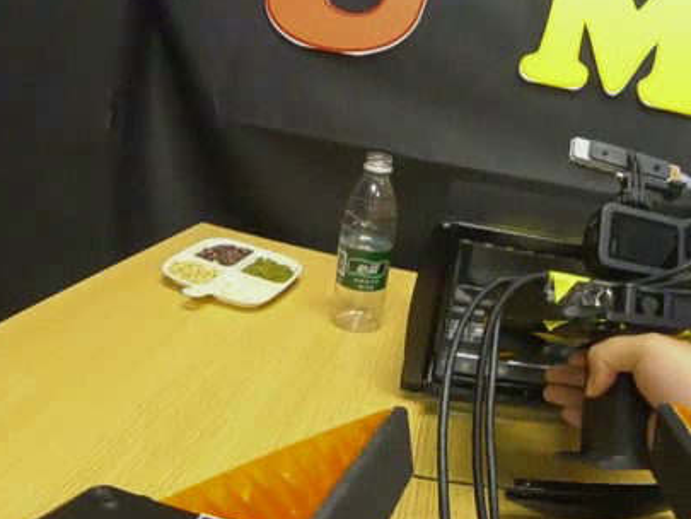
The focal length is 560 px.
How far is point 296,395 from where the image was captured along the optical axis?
47.8 centimetres

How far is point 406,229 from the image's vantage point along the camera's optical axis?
865 mm

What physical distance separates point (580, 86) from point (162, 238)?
78.4 centimetres

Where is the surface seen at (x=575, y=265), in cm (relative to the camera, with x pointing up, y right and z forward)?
(-0.8, 18.1, 40.6)

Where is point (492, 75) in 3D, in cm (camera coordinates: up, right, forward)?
(32.1, 21.6, 77.3)

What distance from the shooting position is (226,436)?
0.410 meters

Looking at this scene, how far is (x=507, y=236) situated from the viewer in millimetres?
408

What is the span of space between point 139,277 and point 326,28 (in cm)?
50.9

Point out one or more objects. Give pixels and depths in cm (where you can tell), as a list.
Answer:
- wooden table (145, 391): 44.5 cm
- water bottle (364, 246)
- oven (429, 318): 45.3 cm
- small divided dish (231, 272): 68.1 cm

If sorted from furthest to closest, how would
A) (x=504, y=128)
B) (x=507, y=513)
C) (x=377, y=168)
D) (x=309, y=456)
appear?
1. (x=504, y=128)
2. (x=377, y=168)
3. (x=507, y=513)
4. (x=309, y=456)

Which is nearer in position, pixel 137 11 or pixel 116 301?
pixel 116 301

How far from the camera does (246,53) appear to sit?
32.84 inches

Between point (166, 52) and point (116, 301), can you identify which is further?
point (166, 52)

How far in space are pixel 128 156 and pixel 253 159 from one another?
253 mm

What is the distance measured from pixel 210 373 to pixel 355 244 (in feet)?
0.709

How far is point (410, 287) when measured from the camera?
0.763 m

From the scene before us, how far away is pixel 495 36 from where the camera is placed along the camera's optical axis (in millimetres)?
755

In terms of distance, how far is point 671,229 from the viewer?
1.121ft
